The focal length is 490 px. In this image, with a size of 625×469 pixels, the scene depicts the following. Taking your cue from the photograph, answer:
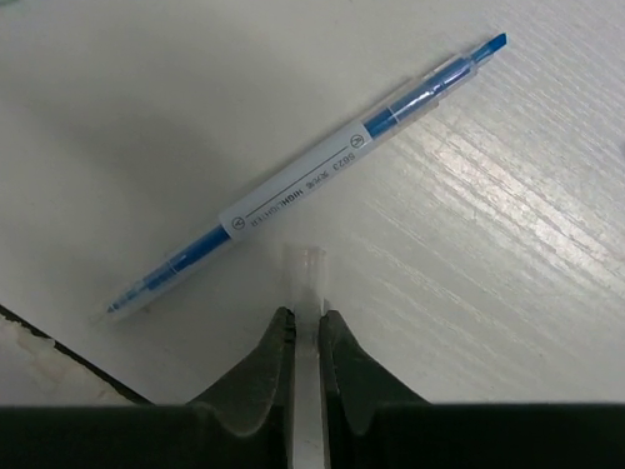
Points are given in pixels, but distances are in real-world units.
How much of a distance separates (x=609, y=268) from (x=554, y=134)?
0.04 m

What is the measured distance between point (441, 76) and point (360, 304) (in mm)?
69

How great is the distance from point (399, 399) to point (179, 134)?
9.9 cm

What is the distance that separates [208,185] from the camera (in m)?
0.14

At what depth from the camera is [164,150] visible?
0.14 meters

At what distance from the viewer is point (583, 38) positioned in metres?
0.13

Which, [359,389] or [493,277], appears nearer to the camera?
[359,389]

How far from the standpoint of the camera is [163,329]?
0.15m

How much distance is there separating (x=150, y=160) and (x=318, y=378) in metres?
0.08

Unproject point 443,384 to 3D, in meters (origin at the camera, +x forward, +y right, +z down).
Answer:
(0.151, 0.040, 0.046)

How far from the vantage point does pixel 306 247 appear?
14.6 centimetres

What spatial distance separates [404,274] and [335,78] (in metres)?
0.06

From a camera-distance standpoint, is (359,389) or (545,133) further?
(545,133)

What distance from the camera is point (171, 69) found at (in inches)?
5.53

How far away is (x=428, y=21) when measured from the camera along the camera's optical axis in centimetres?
13.5

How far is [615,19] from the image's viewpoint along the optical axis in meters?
0.13

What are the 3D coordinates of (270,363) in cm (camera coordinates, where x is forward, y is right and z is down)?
(10.1, -0.9, 2.7)

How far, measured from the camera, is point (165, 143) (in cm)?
14.4

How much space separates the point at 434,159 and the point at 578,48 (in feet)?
0.16

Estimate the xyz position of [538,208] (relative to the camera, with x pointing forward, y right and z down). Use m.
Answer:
(0.142, 0.065, -0.008)
